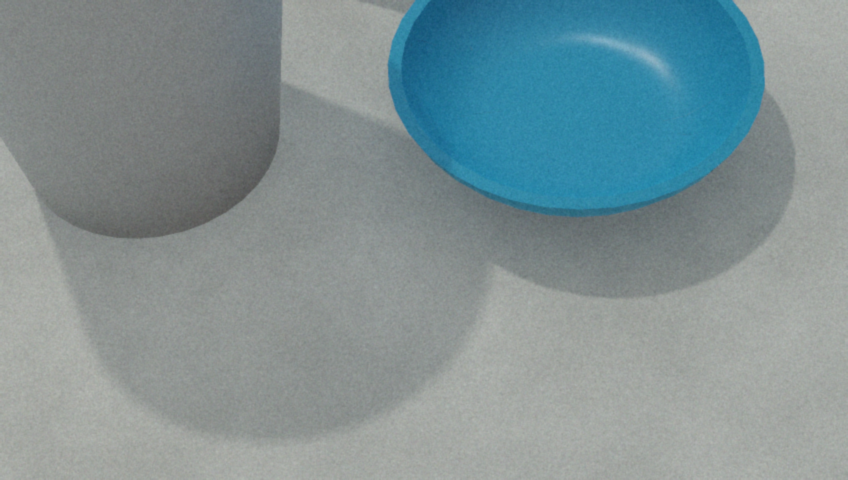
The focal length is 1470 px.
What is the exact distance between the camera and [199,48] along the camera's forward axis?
276 millimetres

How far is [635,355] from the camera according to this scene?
0.980 feet

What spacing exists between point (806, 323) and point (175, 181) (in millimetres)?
134

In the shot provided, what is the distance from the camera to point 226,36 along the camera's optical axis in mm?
280

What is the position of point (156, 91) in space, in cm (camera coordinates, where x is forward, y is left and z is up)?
(28.0, 5.1, 2.8)

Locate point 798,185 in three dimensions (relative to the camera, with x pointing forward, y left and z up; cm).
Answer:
(32.4, -8.3, 1.2)

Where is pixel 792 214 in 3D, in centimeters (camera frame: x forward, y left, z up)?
(31.9, -8.0, 0.6)

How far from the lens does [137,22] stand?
262mm

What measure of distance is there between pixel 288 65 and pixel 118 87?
3.26 inches

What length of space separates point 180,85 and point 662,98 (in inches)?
4.52

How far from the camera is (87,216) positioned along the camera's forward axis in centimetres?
31.7

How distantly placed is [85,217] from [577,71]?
0.12 m

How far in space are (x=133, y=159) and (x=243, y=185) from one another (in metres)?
0.03

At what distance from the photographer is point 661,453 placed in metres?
0.28

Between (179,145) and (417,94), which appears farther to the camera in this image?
(417,94)

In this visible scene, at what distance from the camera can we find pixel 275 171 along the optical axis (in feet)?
1.09

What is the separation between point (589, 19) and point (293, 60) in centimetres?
7.1

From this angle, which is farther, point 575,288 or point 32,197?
point 32,197

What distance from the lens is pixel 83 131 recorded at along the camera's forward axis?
0.29m

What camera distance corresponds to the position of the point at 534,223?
1.052ft
